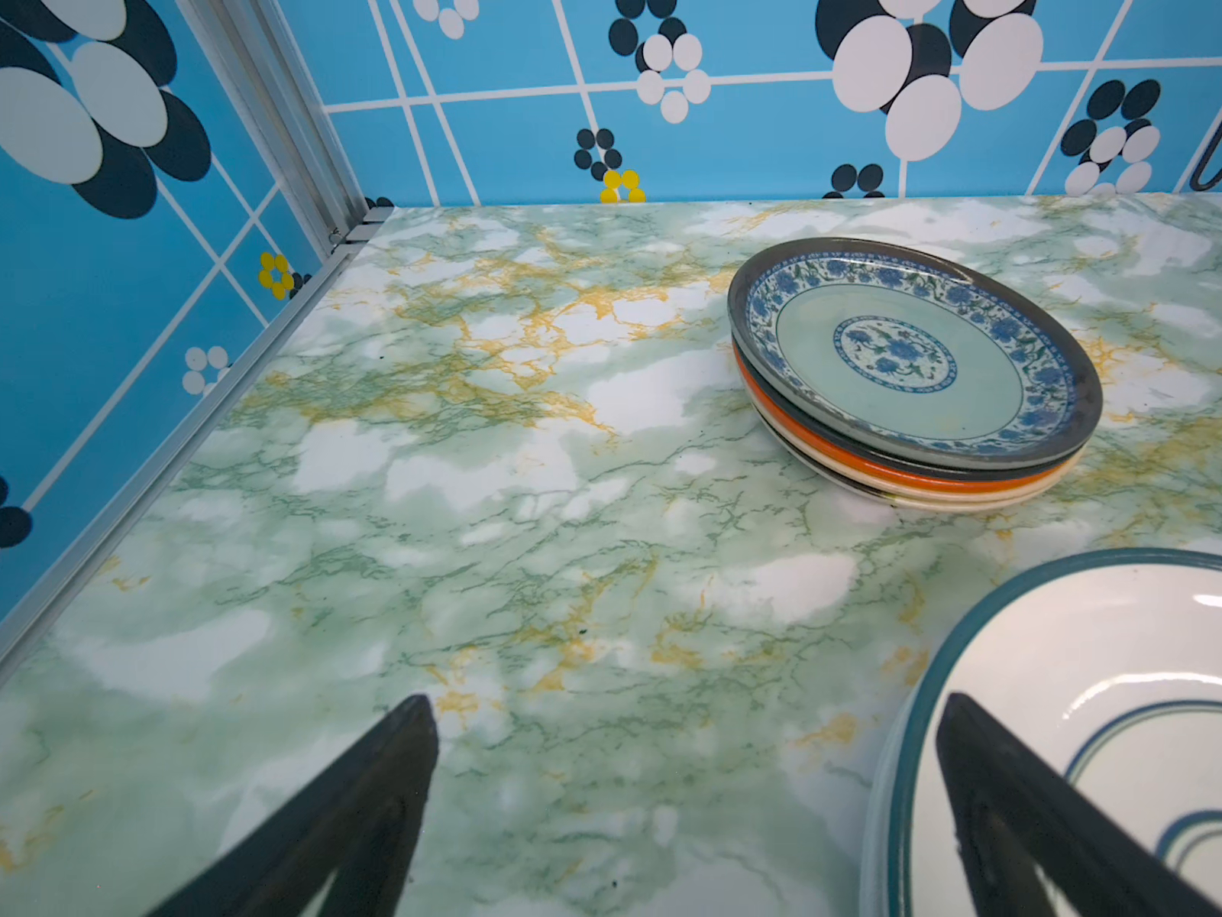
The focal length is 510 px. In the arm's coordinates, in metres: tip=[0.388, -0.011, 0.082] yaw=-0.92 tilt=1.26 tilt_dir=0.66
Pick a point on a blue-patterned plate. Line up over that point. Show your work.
Blue-patterned plate: at (918, 358)
Going straight down, the gripper lands at: (680, 813)
Offset right in the picture ≈ 0.108 m
Offset up in the picture ≈ 0.154 m
Picture right, in the arm's axes = (cos(yaw), sin(yaw)) = (cos(-0.92), sin(-0.92)) = (0.606, -0.796)
Picture up, in the arm's axes = (-sin(yaw), cos(yaw)) = (0.796, 0.606)
Move = offset right × picture right + offset up × picture up = 0.108 × (0.606, -0.796) + 0.154 × (0.796, 0.606) = (0.188, 0.007) m
Target = tip + move = (0.388, -0.011) + (0.188, 0.007) = (0.576, -0.004) m
Length of the move = √(0.188² + 0.007²) = 0.188 m
Lined up already (within 0.02 m)? 0.188 ≥ 0.02, so no
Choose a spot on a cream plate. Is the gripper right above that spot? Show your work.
Cream plate: at (1188, 676)
Going straight down, the gripper lands at: (680, 813)
Offset right in the picture ≈ 0.134 m
Offset up in the picture ≈ 0.021 m
Picture right, in the arm's axes = (cos(yaw), sin(yaw)) = (cos(-0.92), sin(-0.92)) = (0.606, -0.796)
Picture up, in the arm's axes = (-sin(yaw), cos(yaw)) = (0.796, 0.606)
Move = offset right × picture right + offset up × picture up = 0.134 × (0.606, -0.796) + 0.021 × (0.796, 0.606) = (0.098, -0.094) m
Target = tip + move = (0.388, -0.011) + (0.098, -0.094) = (0.486, -0.105) m
Length of the move = √(0.098² + (-0.094)²) = 0.136 m
Lined up (within 0.02 m)? 0.136 ≥ 0.02, so no
